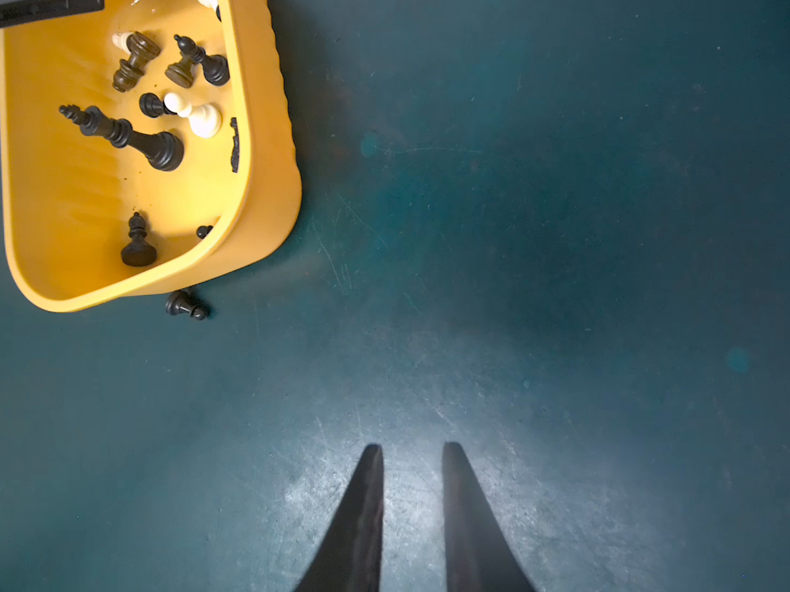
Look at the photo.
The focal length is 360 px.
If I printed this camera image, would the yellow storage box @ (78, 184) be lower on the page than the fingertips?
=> no
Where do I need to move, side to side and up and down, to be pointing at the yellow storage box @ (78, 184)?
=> 8.5 inches left; 0.9 inches up
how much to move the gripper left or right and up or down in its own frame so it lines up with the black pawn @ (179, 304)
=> 5.8 inches left; 1.6 inches down
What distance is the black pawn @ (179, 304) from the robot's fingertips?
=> 8.1 inches
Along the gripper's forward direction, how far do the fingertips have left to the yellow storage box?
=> 6.9 inches
